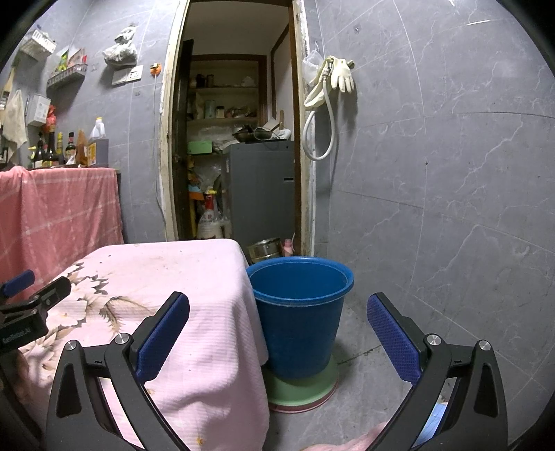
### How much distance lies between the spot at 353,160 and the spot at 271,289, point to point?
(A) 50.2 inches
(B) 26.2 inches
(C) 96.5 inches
(B) 26.2 inches

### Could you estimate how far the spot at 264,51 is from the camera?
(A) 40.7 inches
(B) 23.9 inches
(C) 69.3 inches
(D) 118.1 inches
(C) 69.3 inches

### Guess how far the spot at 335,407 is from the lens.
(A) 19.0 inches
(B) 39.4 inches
(A) 19.0 inches

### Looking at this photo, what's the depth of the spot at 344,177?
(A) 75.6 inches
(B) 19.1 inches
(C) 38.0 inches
(C) 38.0 inches

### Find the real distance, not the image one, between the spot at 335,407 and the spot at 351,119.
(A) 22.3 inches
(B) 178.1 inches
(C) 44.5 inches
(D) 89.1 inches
(C) 44.5 inches

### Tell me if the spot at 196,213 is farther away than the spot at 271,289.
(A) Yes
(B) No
(A) Yes

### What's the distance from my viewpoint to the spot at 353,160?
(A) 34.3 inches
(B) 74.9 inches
(A) 34.3 inches

